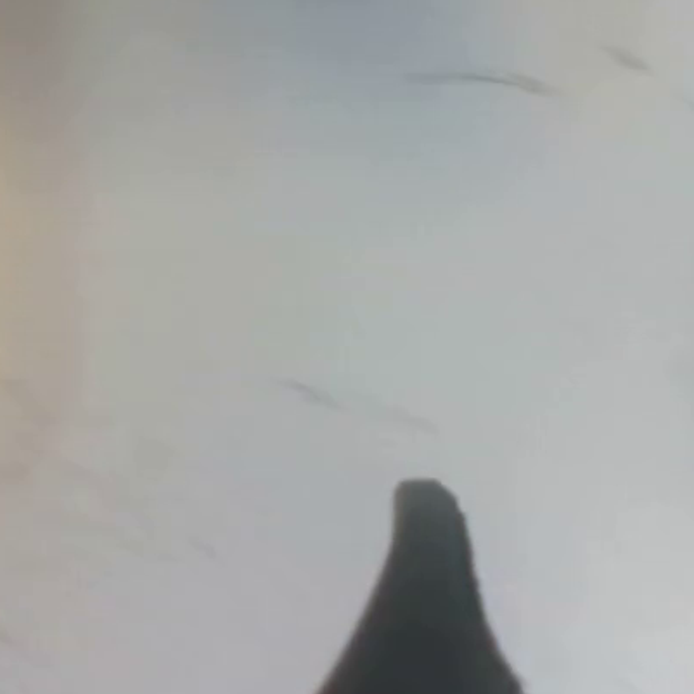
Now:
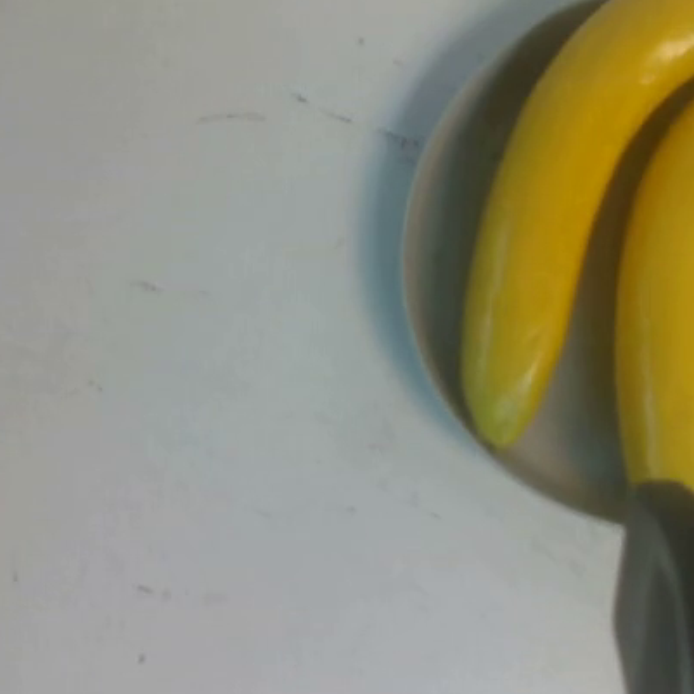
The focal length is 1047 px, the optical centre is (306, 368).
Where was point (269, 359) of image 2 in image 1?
[478, 518]
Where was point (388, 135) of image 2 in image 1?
out of view
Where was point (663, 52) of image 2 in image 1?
out of view
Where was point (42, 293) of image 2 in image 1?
[84, 353]
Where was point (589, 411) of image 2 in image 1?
out of view
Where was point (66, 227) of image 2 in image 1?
[137, 238]
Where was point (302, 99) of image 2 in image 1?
[627, 40]
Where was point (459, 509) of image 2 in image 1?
out of view
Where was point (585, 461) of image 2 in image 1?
out of view
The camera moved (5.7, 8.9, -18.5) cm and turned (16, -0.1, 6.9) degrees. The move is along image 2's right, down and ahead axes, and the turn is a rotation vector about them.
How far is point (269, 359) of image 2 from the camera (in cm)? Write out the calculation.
Match in image 1: (478, 518)
Lens distortion: small
With the camera's turn undone = (478, 518) rotated by (-16, 0.1, -6.9) degrees = (531, 812)
Disparity in y = 812 − 359 = 453 px
Pixels from centre = 812 − 368 = 444 px
Depth = (focal length × move down − pixels from centre × move ahead) / disparity = (1047 × 8.9 − 444 × (-18.5)) / 453 = (9318.3 − (-8214)) / 453 = 17532.3 / 453 = 38.7 cm
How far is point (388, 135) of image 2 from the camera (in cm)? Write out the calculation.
Match in image 1: out of view, so can't triangulate
Estimated depth ≈ 38.8 cm
